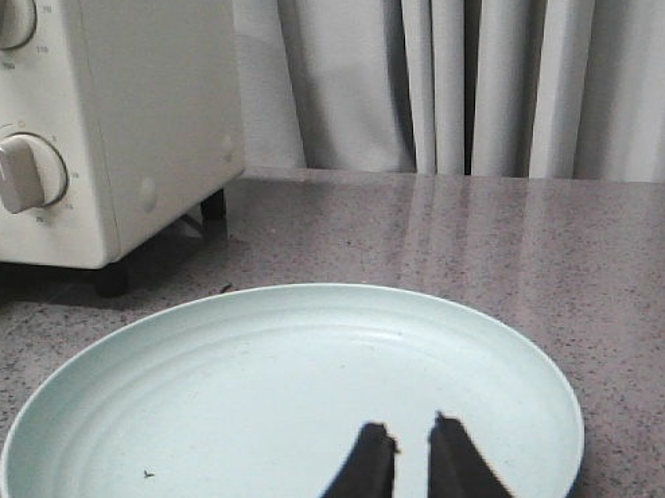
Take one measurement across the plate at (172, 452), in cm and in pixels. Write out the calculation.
True size ≈ 18.6 cm
Edges: (1, 456), (580, 452)
Apparent size = sqrt((580 - 1)^2 + (456 - 452)^2) = 579 px
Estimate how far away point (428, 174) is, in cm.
65.5
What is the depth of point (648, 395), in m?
0.300
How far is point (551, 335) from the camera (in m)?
0.350
